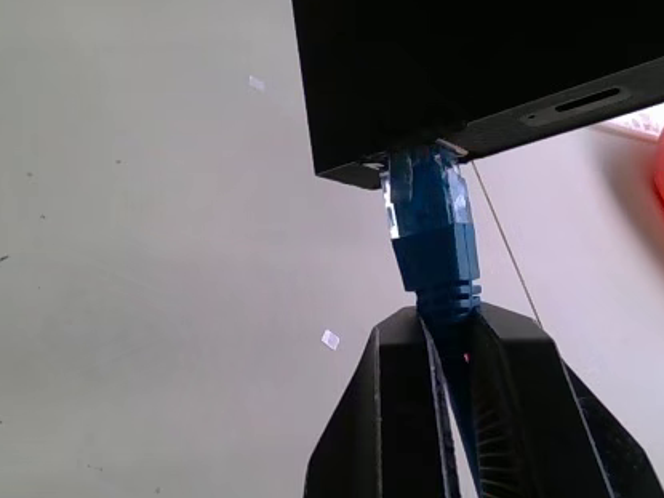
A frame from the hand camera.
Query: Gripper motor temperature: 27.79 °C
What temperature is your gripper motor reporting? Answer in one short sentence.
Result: My gripper motor is reporting 27.79 °C.
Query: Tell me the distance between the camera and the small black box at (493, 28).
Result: approx. 84 millimeters
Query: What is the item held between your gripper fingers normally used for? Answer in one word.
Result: Networking
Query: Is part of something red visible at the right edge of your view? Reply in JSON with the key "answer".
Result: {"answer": "yes"}
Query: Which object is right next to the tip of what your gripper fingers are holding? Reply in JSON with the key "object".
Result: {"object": "black box"}
